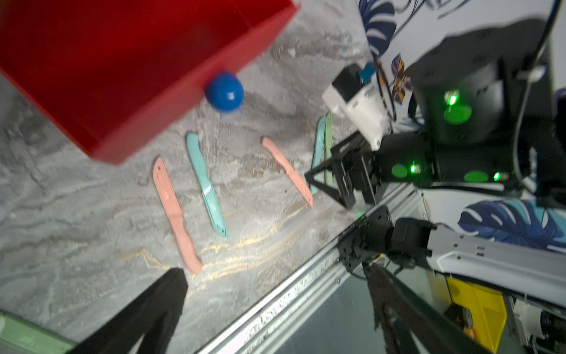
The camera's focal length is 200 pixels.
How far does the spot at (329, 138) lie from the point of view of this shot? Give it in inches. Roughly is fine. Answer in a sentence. The spot at (329, 138) has a depth from the camera of 18 in.
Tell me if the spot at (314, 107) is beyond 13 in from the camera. yep
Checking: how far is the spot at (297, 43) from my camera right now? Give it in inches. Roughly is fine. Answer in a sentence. In this image, the depth of the spot at (297, 43) is roughly 17 in.
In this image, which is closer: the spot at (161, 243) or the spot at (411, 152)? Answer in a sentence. Looking at the spot at (161, 243) and the spot at (411, 152), the camera sits closer to the spot at (411, 152).
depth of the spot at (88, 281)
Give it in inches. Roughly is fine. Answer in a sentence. The spot at (88, 281) lies at roughly 10 in from the camera.
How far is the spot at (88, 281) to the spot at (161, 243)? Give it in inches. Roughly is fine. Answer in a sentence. The real-world distance between the spot at (88, 281) and the spot at (161, 243) is approximately 3 in.
